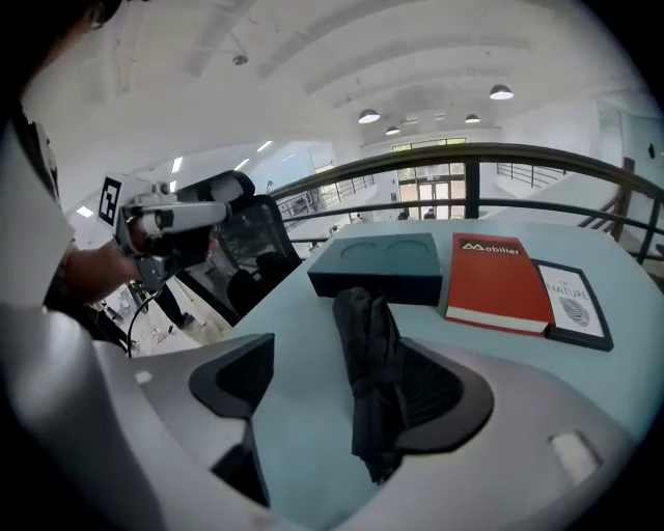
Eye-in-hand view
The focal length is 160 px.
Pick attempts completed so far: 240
Prompt: Compare the umbrella located at (x=368, y=363) with the spot at pixel (x=385, y=266): which one is closer to the camera?
Response: umbrella located at (x=368, y=363)

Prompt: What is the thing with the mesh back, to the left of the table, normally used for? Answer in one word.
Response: Sitting

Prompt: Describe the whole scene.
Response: A gripper reaches over a pale blue tabletop holding a folded black item, a dark box, a red book and a black-bordered item with a white face. On the left, a person's arm is next to some mechanical equipment and a mesh-backed chair. Behind the table, a curved railing overlooks a bright white interior with hanging lamps.

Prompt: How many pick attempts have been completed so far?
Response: So far, 240 pick attempts have been completed.

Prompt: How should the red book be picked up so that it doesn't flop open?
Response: Grip it firmly by the spine.

